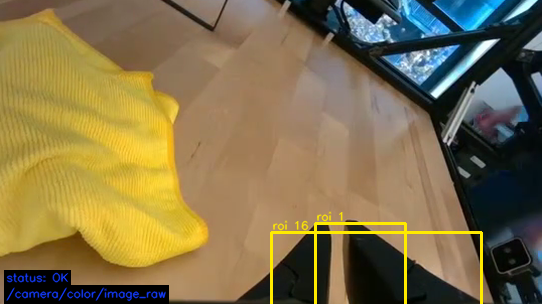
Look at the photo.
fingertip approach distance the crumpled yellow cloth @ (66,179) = 0.06 m
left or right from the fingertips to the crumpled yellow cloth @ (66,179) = Left
